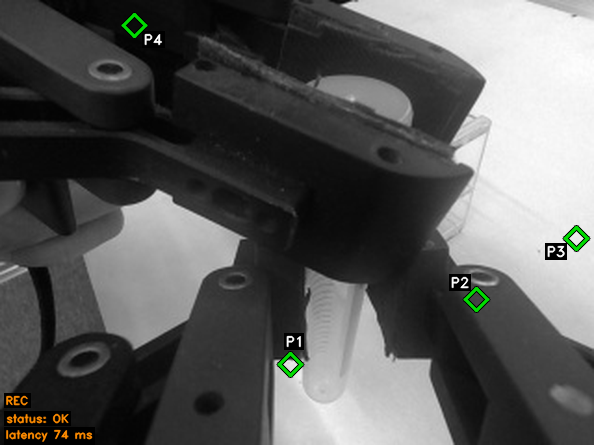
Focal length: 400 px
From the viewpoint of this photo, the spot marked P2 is 6.8 centimetres away.
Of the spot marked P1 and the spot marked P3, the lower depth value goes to the spot marked P1.
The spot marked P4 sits 10.0 centimetres from the camera.
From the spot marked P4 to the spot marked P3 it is 23.1 centimetres.
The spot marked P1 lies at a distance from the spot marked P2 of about 13.3 centimetres.
